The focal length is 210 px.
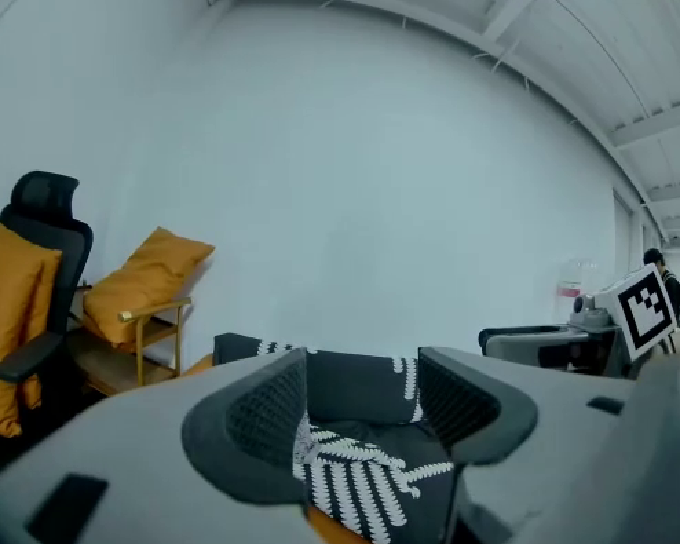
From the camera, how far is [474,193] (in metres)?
0.909

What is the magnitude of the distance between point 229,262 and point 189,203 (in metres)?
0.341

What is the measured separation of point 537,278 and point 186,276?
1.806 m

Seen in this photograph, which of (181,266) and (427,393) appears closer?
(427,393)

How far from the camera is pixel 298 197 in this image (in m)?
0.853

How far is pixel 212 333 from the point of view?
0.857 meters

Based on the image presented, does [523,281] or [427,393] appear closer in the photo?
[427,393]

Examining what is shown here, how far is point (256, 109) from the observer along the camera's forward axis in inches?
31.76

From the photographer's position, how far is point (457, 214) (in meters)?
0.907

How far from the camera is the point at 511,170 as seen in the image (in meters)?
0.919

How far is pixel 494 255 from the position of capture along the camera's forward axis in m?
0.933

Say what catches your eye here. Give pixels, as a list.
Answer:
- blanket (358, 473)

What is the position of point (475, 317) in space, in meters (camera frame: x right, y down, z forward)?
(0.690, 0.250, 0.938)

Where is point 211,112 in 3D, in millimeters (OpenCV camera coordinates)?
(-669, -773, 784)

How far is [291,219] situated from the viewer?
0.856 metres

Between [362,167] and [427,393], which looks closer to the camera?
[427,393]

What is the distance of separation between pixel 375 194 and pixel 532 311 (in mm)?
1193

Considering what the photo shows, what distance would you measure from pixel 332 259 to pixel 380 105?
0.830 metres
